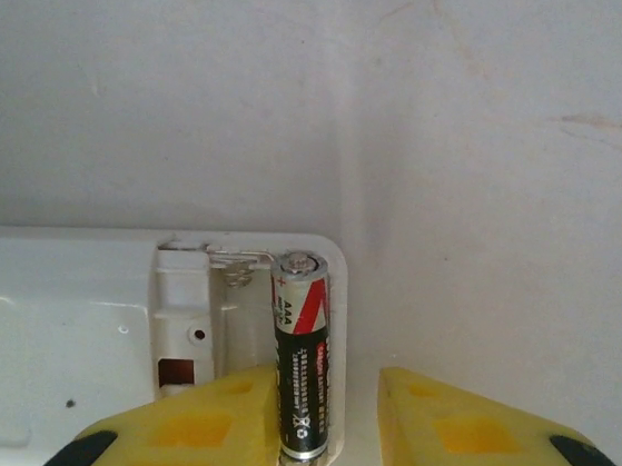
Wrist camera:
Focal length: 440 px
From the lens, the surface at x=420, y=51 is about 9 centimetres away.
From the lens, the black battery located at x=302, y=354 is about 8 centimetres away.
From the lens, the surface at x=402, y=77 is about 9 centimetres away.
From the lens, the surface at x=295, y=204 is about 9 centimetres away.
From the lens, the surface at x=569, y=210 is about 9 centimetres away.
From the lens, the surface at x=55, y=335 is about 8 centimetres away.
